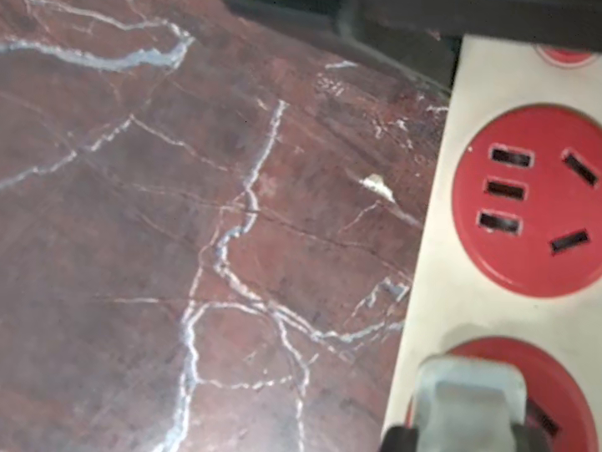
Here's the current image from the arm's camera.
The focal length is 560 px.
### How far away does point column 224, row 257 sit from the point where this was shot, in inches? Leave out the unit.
6.3

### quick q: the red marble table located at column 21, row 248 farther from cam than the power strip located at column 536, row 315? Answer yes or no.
yes

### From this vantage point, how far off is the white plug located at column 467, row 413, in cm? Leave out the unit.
9.2

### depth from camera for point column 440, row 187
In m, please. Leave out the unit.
0.116

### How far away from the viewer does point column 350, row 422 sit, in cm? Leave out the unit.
14.8

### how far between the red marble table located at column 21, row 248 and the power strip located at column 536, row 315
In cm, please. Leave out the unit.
13.4

